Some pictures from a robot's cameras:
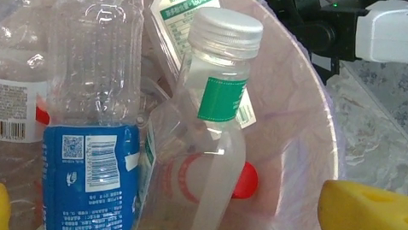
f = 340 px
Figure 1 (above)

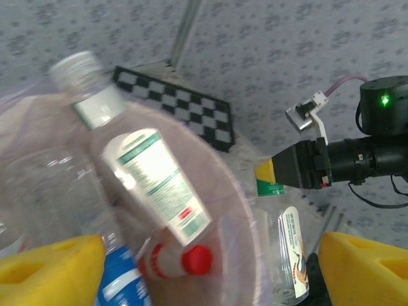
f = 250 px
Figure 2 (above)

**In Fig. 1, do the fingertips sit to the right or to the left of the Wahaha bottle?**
right

